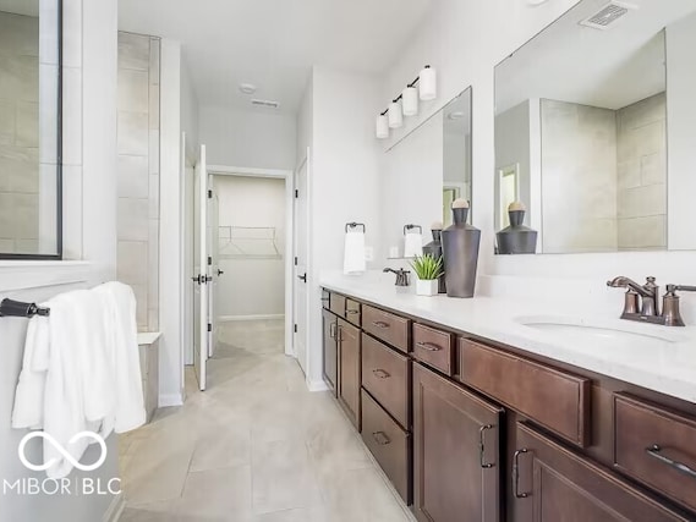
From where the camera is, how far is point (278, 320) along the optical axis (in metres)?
6.67

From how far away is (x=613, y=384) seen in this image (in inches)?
26.2

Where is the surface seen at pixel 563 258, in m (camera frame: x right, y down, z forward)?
(0.84, -0.01, 1.47)

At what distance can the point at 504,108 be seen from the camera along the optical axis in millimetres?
1778

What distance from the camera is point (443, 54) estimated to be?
2.34 m

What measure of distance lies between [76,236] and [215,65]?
2484mm

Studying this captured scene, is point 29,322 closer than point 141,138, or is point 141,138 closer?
point 29,322

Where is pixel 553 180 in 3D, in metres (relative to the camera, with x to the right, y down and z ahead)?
(0.83, -0.32, 1.52)

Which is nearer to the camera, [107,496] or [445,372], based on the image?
[445,372]

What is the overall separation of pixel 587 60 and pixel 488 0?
2.51ft

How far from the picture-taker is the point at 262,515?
160 centimetres

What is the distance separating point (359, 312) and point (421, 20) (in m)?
1.99

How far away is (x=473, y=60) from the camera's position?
202 centimetres

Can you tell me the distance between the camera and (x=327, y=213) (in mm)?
3221

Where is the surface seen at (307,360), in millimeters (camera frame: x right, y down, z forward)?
(-337, 840, 3290)

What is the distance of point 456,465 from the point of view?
1.15 m

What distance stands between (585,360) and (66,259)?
4.90 ft

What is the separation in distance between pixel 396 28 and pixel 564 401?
2704 millimetres

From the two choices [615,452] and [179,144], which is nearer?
[615,452]

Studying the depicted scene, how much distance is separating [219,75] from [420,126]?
6.29ft

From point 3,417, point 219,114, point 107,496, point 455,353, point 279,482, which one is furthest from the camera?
point 219,114

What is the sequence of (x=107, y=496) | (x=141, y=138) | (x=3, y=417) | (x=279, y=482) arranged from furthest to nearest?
1. (x=141, y=138)
2. (x=279, y=482)
3. (x=107, y=496)
4. (x=3, y=417)

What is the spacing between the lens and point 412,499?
1479 millimetres
